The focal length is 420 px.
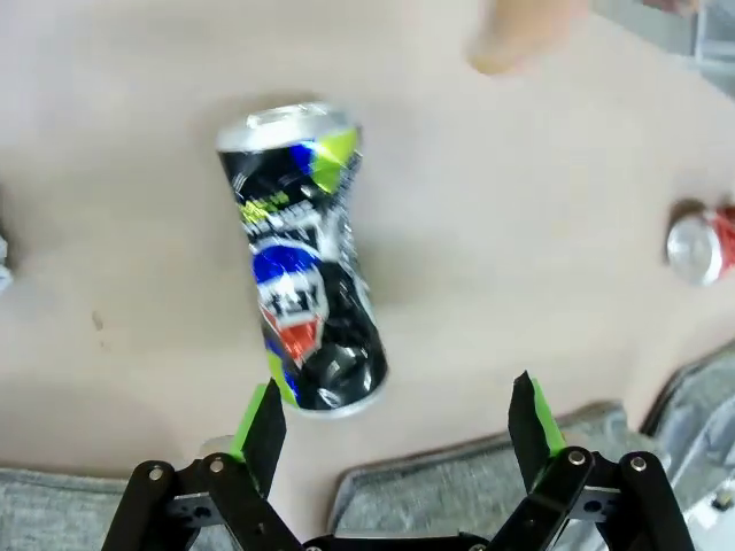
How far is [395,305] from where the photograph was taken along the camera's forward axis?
0.684 ft

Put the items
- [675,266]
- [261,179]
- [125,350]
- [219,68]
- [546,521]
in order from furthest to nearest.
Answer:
[675,266] → [125,350] → [219,68] → [261,179] → [546,521]

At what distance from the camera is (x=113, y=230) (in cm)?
15.1

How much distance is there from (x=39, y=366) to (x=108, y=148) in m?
0.118

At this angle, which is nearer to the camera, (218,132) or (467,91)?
(218,132)

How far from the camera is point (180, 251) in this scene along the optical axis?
0.165m

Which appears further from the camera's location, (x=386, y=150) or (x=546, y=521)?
(x=386, y=150)

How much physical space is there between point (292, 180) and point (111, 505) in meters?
0.209

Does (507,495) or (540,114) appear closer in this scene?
(540,114)

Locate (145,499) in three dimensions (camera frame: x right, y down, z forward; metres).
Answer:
(-0.054, 0.052, 0.079)

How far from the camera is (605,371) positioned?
298 mm

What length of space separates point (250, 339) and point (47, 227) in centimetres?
11.0

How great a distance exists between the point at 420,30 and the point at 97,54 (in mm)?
136

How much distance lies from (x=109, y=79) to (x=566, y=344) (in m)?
0.302

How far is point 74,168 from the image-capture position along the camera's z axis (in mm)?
135

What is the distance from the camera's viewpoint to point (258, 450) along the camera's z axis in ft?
0.360

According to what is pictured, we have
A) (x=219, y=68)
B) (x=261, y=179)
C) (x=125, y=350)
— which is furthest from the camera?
(x=125, y=350)

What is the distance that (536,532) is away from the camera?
0.226ft

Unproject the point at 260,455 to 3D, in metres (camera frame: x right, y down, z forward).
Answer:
(-0.032, 0.050, 0.110)

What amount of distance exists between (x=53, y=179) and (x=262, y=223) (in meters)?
0.101

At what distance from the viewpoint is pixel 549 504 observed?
0.251 feet

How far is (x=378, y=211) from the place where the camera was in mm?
185

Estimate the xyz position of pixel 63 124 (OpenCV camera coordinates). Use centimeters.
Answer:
(-12.5, -6.3, 12.7)
